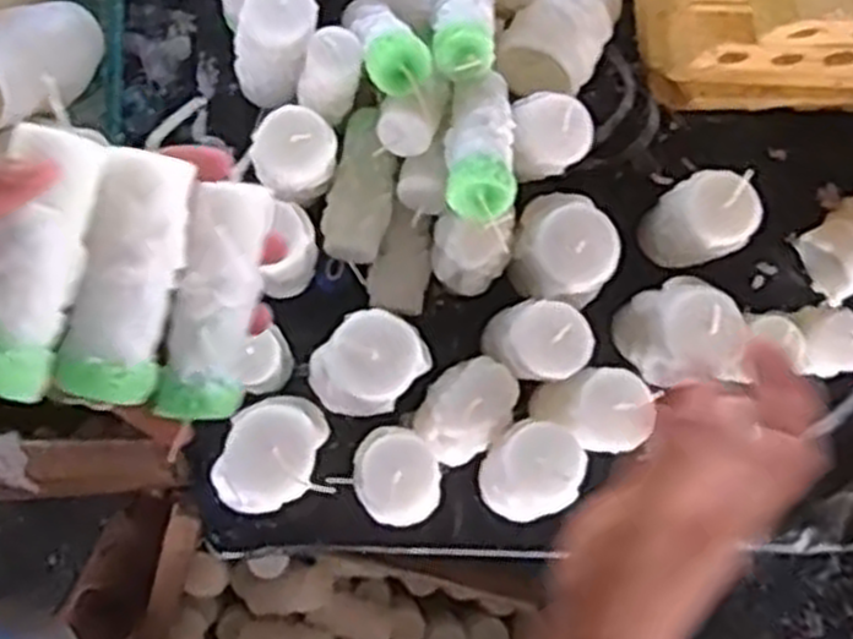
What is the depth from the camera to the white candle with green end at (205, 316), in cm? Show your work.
Edge pixels: (240, 182), (193, 422)
Real size across the view ≈ 10.8 cm
Size in pixels = √((240 − 193)² + (422 − 182)²) = 245 px
Focal length ≈ 970 px
Depth = focal length × real size / size in pixels = 970 × 10.8 / 245 = 42.8 cm
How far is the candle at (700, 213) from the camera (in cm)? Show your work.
Edge pixels: (642, 220), (762, 219)
Real size across the view ≈ 8.1 cm
Size in pixels = √((762 − 642)² + (220 − 219)²) = 120 px
Depth = focal length × real size / size in pixels = 970 × 8.1 / 120 = 65.5 cm
